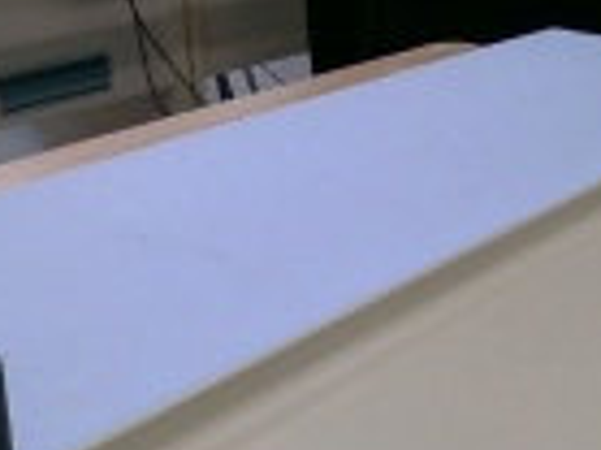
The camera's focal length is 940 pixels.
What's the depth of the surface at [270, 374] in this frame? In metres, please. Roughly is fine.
It's 0.28 m away.

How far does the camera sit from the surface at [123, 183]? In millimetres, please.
Close to 456 mm.

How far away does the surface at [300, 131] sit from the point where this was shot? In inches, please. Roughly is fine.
I'd say 20 in.

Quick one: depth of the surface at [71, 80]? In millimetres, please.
That's 1547 mm.

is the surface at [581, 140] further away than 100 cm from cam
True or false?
False

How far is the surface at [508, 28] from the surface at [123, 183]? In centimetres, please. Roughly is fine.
It's about 86 cm.

